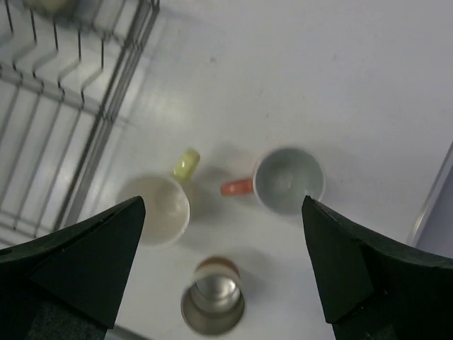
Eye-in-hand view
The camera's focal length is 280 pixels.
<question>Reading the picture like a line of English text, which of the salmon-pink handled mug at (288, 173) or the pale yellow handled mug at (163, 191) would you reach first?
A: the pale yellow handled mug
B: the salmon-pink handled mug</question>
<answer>A</answer>
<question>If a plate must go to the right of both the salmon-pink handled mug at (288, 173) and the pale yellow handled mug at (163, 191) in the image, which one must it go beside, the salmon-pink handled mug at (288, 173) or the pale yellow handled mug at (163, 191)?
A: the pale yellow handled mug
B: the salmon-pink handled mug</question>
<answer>B</answer>
